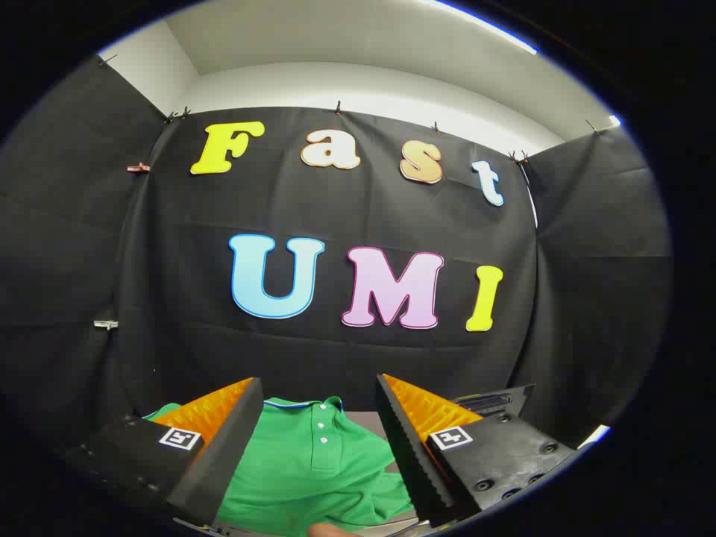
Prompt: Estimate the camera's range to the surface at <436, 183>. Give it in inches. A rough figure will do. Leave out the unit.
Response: 39

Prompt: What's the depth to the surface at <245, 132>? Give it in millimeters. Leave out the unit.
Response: 872

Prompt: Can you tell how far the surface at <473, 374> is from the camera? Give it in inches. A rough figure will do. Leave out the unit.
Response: 37

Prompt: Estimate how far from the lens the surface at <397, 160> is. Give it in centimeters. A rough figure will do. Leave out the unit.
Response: 98

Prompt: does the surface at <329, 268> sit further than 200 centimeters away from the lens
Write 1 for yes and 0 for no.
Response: 0

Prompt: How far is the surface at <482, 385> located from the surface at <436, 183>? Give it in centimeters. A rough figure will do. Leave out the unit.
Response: 110

